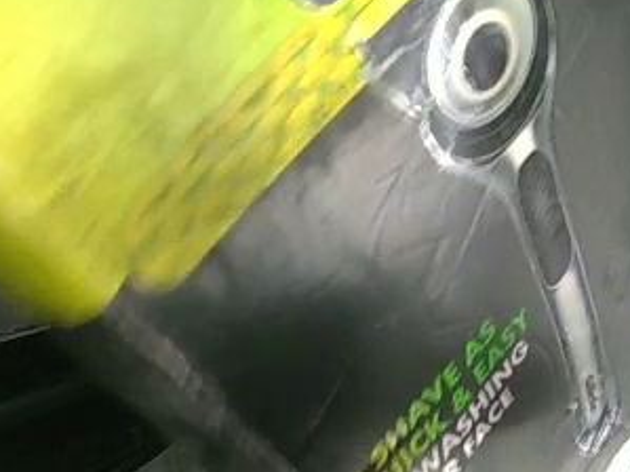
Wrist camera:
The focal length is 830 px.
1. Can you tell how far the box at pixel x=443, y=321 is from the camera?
0.103 m or so.
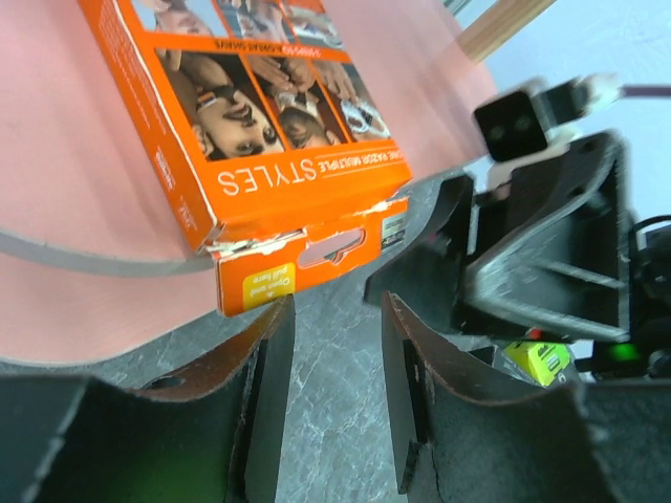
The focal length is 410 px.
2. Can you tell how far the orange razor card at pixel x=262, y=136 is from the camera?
0.135 m or so.
